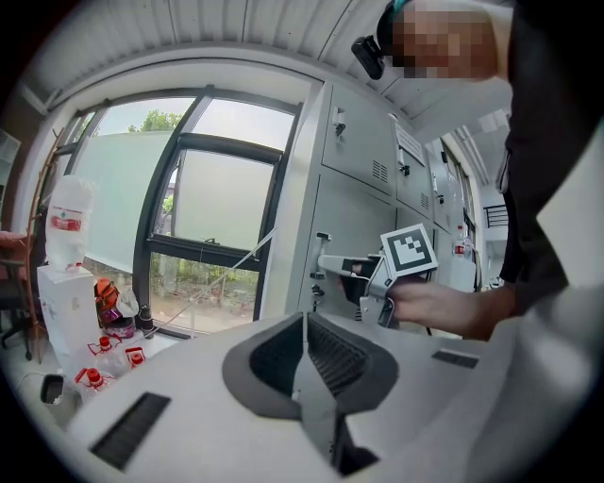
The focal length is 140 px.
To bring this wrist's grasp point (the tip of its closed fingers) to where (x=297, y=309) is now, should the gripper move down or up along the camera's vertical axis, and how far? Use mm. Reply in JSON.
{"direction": "down", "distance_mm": 103}

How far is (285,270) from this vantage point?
357mm

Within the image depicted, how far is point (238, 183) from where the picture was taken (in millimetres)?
1044

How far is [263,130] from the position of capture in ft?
3.473

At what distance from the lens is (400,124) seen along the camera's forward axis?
1.599ft

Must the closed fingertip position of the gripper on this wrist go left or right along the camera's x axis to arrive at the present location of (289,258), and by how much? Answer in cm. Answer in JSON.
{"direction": "left", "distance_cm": 4.2}

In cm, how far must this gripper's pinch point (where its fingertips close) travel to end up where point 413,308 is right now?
18.2

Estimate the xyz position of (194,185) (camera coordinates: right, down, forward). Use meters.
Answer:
(-0.876, -0.456, 0.948)

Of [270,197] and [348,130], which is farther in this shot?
[270,197]

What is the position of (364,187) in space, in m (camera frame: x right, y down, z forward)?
(0.180, -0.159, 0.382)

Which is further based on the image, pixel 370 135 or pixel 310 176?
pixel 370 135

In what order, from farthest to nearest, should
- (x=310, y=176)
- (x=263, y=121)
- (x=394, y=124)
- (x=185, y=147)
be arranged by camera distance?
(x=263, y=121), (x=185, y=147), (x=394, y=124), (x=310, y=176)

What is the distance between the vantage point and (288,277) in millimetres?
319

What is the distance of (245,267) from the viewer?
3.058ft

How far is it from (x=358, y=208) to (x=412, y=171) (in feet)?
1.280

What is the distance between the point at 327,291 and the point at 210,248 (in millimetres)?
856

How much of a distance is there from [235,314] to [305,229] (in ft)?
4.197

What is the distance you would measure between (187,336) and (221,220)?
3.233ft

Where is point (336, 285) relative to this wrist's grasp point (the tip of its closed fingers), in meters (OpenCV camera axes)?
(0.074, 0.055, 0.228)

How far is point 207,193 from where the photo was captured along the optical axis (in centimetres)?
98.4

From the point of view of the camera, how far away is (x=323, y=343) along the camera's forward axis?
8.5 cm

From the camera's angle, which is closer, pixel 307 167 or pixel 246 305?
pixel 307 167

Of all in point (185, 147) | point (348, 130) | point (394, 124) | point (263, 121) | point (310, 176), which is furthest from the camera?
point (263, 121)

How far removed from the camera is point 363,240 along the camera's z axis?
0.371 meters

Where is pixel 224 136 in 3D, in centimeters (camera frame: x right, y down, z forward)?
(-67.5, -90.2, 96.3)

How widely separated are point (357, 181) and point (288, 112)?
1.377 meters

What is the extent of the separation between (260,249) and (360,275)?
83.5 cm
